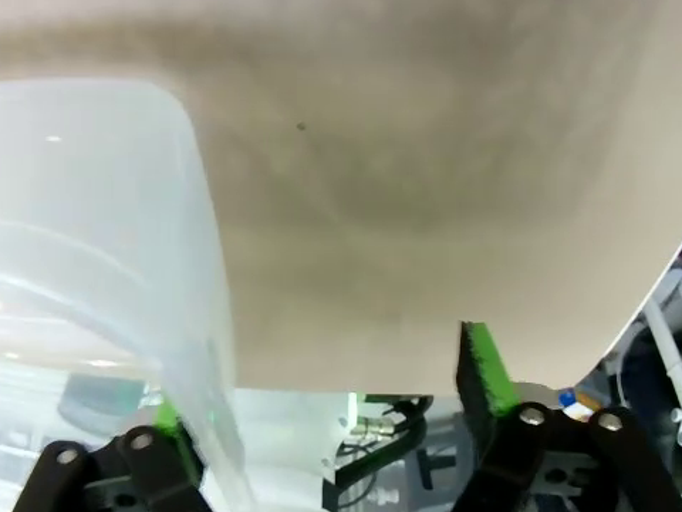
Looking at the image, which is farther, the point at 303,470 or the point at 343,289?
the point at 303,470

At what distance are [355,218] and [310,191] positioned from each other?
0.021 meters

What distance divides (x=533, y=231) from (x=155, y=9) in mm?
161

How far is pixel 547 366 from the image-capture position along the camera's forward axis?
0.280 metres

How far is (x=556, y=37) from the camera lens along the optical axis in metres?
0.139

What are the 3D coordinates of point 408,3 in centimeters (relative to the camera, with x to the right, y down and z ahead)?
(2.0, -7.1, 13.3)

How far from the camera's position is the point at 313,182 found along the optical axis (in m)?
0.181

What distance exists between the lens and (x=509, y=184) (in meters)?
0.182

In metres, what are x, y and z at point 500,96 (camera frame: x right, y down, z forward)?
(0.052, -0.051, 0.155)

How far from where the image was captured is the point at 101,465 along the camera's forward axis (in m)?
0.096

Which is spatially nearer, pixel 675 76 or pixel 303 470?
pixel 675 76

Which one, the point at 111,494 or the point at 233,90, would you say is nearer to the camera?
the point at 111,494

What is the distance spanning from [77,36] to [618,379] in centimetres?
196.6

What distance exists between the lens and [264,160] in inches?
6.79

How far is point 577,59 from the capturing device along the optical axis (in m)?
0.144

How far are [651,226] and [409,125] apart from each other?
124 millimetres

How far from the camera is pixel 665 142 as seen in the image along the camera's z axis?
167 millimetres
